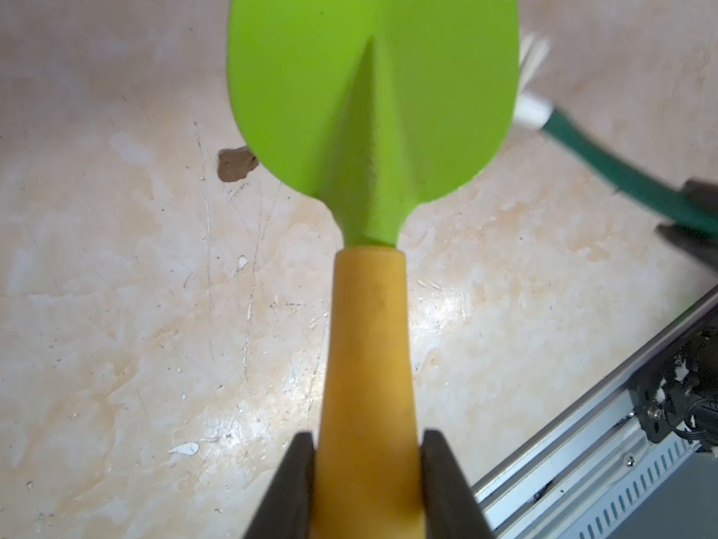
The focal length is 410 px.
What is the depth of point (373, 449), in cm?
7.7
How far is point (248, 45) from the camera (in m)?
0.10
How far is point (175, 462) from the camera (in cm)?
26.5
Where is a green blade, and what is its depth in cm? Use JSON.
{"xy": [373, 33], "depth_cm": 9.6}
